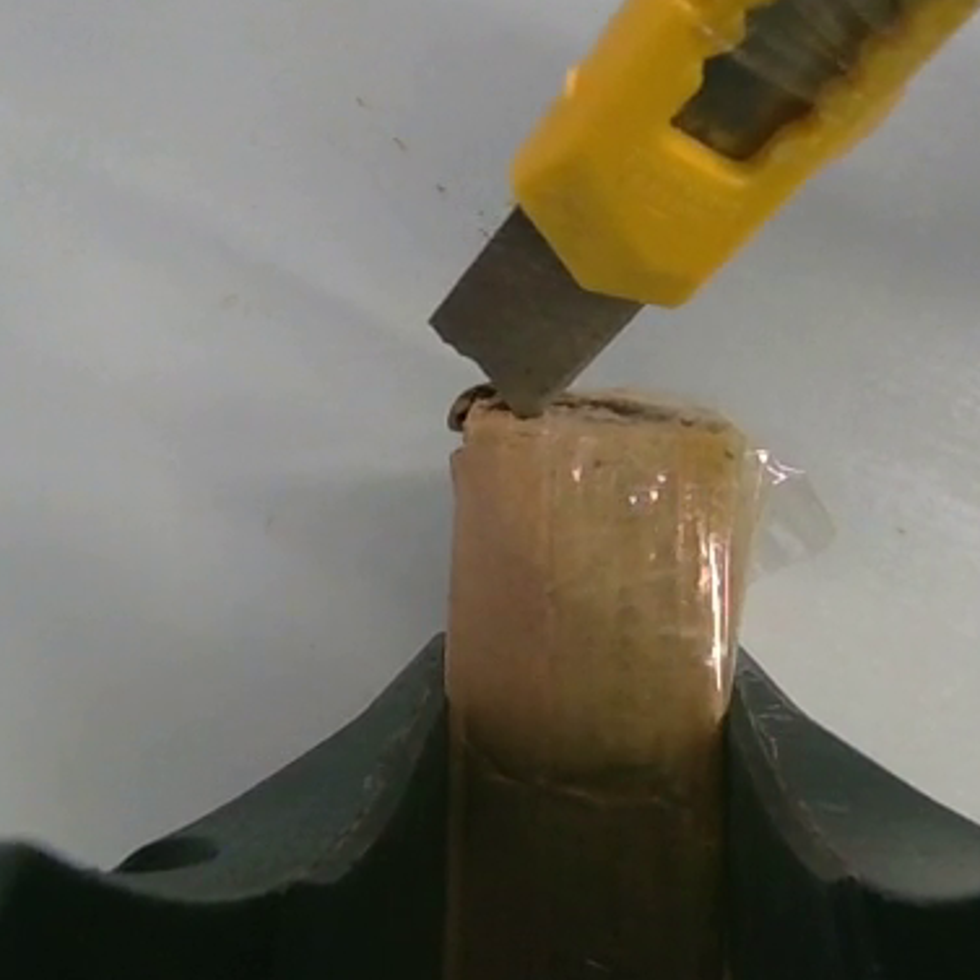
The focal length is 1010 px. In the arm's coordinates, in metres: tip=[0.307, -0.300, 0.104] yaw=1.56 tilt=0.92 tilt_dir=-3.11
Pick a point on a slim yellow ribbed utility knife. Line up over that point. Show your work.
Slim yellow ribbed utility knife: at (791, 6)
Going straight down, the gripper lands at: (587, 663)
Error right in the picture ≈ 0.022 m
Error up in the picture ≈ 0.059 m
Picture right, in the arm's axes = (cos(yaw), sin(yaw)) = (cos(1.56), sin(1.56)) = (0.011, 1.000)
Picture up, in the arm's axes = (-sin(yaw), cos(yaw)) = (-1.000, 0.011)
Move = error right × picture right + error up × picture up = 0.022 × (0.011, 1.000) + 0.059 × (-1.000, 0.011) = (-0.059, 0.023) m
Goal = tip + move = (0.307, -0.300) + (-0.059, 0.023) = (0.248, -0.277) m
Distance to move = √((-0.059)² + 0.023²) = 0.063 m
Lined up before moving (within 0.02 m)? 0.063 ≥ 0.02, so no
